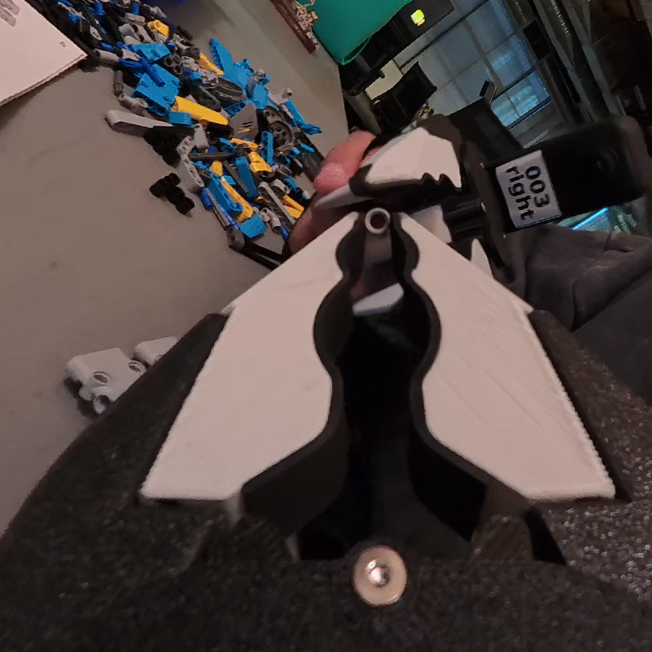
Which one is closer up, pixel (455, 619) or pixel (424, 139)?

pixel (455, 619)

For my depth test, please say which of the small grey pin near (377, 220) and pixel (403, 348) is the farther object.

pixel (403, 348)

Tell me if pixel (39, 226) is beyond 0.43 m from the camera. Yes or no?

no

